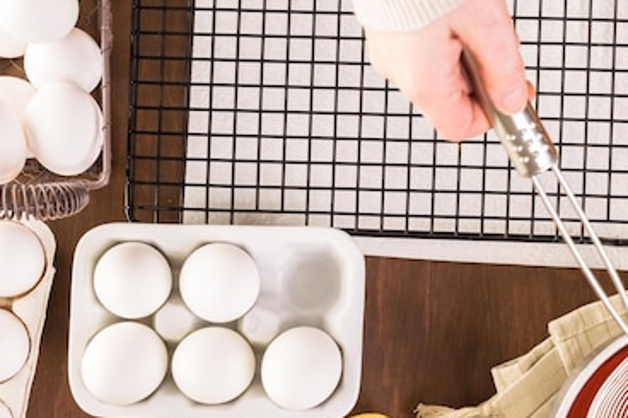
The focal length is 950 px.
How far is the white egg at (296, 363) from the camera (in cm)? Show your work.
Edges: (301, 326), (301, 411)
Real size: about 6.0 cm
Size in the image = 411 - 326 = 85 px
Distance from the camera = focal length * real size / size in the image = 950 * 6.0 / 85 = 67.1 cm
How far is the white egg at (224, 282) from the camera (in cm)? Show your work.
Edges: (178, 282), (260, 282)
Real size: about 5.8 cm
Size in the image = 260 - 178 = 82 px
Distance from the camera = focal length * real size / size in the image = 950 * 5.8 / 82 = 67.2 cm
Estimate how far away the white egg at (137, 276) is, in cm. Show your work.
Edges: (92, 280), (172, 280)
Real size: about 5.7 cm
Size in the image = 172 - 92 = 80 px
Distance from the camera = focal length * real size / size in the image = 950 * 5.7 / 80 = 67.7 cm
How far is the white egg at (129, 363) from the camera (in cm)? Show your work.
Edges: (80, 363), (168, 363)
Real size: about 6.2 cm
Size in the image = 168 - 80 = 88 px
Distance from the camera = focal length * real size / size in the image = 950 * 6.2 / 88 = 66.9 cm
